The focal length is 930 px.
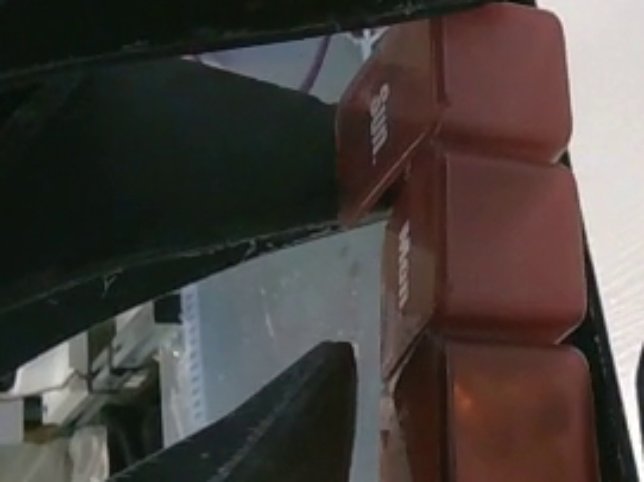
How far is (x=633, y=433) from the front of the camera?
0.366 metres

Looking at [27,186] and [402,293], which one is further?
[27,186]

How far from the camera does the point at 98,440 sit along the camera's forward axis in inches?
47.11

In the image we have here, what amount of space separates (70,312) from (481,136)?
0.075 metres

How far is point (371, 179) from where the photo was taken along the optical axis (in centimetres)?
15.2

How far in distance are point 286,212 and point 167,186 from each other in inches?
0.81

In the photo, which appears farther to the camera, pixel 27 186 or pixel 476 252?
pixel 27 186

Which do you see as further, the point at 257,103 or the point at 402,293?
the point at 257,103

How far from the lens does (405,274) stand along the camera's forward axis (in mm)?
140

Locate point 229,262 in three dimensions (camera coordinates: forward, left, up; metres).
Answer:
(0.167, 0.015, -0.004)

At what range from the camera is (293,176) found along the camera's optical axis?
0.171 metres

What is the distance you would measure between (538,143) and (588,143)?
0.926 feet

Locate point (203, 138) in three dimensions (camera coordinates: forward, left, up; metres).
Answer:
(0.176, 0.021, 0.018)

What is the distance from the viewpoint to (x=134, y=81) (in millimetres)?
184

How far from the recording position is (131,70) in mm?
186

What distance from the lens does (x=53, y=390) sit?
1131mm

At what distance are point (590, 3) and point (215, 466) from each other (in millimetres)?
361

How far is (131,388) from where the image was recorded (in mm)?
1082

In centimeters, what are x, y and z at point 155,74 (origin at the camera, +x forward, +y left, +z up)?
(18.6, 3.1, 3.2)

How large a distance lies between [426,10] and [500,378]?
5.5cm

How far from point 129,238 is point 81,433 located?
43.90 inches
